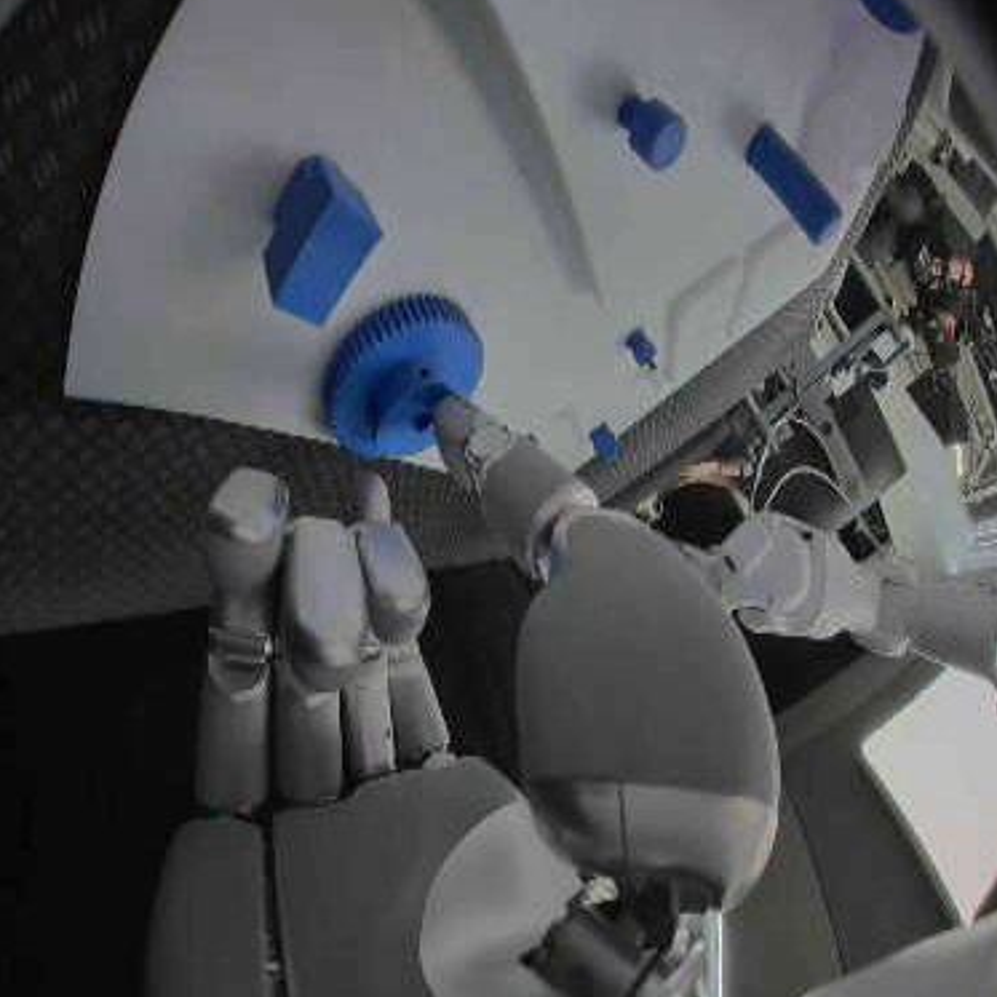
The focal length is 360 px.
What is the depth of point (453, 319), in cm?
10.6
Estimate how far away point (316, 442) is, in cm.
14.6
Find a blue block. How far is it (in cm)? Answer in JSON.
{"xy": [316, 233], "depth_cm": 5.0}
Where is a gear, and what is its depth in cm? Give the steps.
Position in the image: (399, 378)
Edge pixels: (345, 445), (456, 304)
Size in the image = √((456 - 345)² + (445 - 304)²) = 179 px
Real size ≈ 5.5 cm
Depth = focal length · real size / size in the image = 360 · 5.5 / 179 = 11.1 cm
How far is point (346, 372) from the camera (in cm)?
10.2
